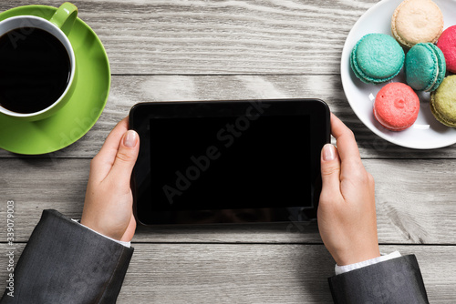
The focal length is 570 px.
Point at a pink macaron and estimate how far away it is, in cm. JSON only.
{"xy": [396, 106], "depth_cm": 55.1}
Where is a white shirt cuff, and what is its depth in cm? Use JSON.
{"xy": [365, 263], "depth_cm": 53.5}
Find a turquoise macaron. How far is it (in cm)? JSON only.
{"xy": [377, 58], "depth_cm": 55.0}
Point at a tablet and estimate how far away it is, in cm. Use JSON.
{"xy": [228, 161], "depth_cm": 55.7}
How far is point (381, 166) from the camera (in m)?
0.588
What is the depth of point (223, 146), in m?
0.553
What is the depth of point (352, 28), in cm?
56.6
